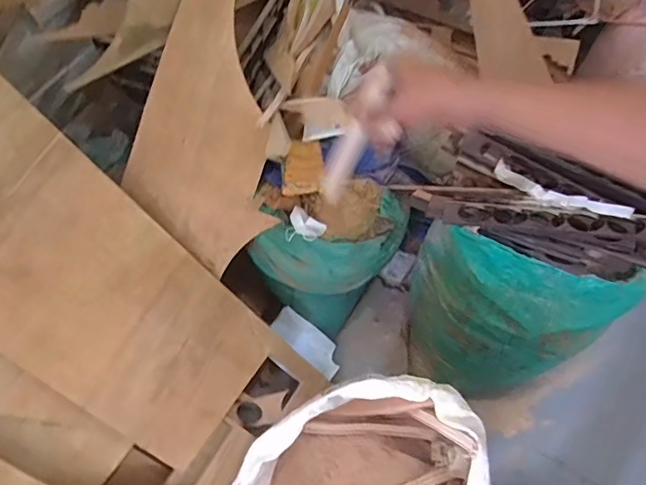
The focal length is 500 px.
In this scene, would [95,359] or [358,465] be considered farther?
[95,359]

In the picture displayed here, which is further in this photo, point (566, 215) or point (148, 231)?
point (148, 231)

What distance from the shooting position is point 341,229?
1.129 meters

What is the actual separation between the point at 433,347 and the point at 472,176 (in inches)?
18.62

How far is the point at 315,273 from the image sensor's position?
1111 mm

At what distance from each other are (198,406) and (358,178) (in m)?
0.627

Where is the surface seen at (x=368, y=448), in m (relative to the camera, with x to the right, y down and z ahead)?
(0.077, 0.350, 0.852)

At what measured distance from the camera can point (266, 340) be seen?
4.034ft

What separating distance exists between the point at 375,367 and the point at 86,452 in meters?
0.722

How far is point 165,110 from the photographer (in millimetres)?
1084

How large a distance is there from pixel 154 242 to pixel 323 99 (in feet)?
1.660

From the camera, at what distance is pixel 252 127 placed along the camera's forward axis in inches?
42.63

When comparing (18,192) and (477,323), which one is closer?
(18,192)

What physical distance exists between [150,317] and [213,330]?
0.148 meters

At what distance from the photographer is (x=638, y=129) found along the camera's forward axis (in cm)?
41.4

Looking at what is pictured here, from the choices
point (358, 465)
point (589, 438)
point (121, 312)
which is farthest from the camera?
point (589, 438)

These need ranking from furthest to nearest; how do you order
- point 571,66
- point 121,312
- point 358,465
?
point 571,66 > point 121,312 > point 358,465

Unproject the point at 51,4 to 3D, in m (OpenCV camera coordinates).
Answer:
(-0.633, -0.554, 1.170)

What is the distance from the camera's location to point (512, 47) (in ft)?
4.303

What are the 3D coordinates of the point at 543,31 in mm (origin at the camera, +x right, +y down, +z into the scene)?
(689, -658, 1571)

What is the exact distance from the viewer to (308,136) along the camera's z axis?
3.837ft

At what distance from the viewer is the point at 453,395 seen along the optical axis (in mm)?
712

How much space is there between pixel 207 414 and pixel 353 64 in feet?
2.936
